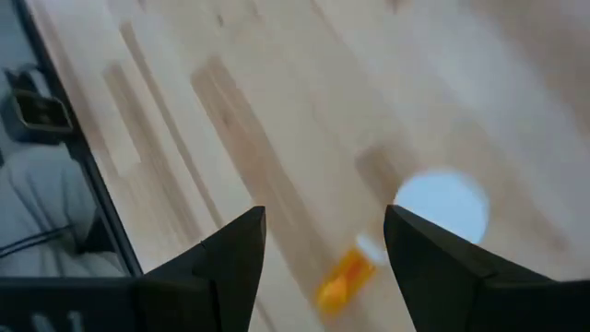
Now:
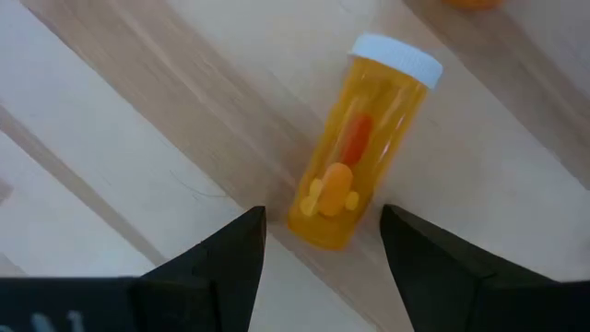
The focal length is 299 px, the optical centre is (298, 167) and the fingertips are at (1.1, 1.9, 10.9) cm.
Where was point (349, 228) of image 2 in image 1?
[349, 296]
